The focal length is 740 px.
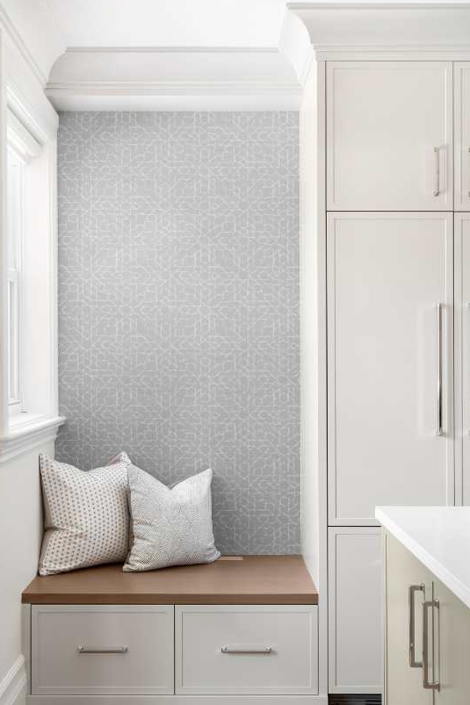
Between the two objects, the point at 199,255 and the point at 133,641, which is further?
the point at 199,255

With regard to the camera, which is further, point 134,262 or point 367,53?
point 134,262

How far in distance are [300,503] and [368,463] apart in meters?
0.64

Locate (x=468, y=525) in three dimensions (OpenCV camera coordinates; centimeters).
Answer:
(55, 41, 175)

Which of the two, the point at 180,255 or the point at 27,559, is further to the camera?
the point at 180,255

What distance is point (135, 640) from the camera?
2.71 m

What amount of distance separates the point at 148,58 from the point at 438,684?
8.55 feet

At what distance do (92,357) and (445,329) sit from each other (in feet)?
5.00

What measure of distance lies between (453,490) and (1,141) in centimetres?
202

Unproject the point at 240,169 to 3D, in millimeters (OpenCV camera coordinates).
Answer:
(23, -819, 3338)

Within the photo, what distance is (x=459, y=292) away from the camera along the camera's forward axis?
2770 millimetres

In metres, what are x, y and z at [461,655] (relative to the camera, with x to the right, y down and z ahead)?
(0.41, 0.55, 1.33)

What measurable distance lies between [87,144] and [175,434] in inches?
53.3

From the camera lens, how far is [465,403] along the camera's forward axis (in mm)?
2764

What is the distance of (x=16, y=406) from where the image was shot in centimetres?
310

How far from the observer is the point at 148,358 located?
331 centimetres

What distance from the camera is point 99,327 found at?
331cm

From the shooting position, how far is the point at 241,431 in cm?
330

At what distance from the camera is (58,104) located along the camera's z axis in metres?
3.22

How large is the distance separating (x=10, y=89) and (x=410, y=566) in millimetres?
2048

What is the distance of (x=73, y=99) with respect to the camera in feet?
10.3
